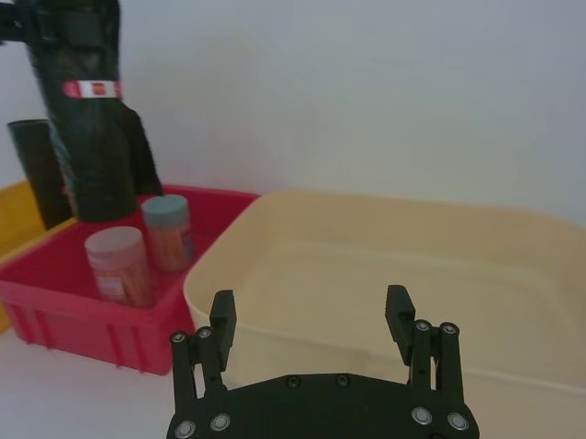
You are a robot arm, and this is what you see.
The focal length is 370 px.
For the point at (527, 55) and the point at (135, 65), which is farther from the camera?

My answer is the point at (135, 65).

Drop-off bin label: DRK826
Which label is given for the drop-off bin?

The drop-off bin's label is DRK826.

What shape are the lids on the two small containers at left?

Round, like short discs

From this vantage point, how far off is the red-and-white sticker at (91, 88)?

About 0.215 m.

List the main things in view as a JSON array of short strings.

["cream bin", "red bin", "yellow bin", "jar with pink lid", "jar with grey-green lid", "dark robot arm part with red and white sticker", "black two-finger gripper", "white wall"]

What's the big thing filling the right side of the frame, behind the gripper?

A cream tray or bin

